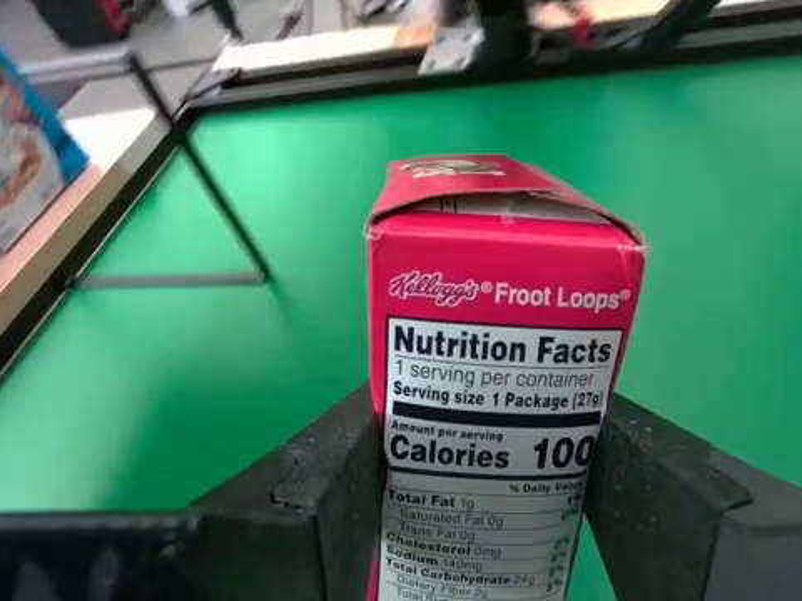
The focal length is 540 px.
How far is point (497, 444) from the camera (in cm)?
8.6
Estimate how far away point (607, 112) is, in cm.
46.6
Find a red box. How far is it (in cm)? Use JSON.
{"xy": [505, 264], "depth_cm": 7.8}
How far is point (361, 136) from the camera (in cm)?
52.3
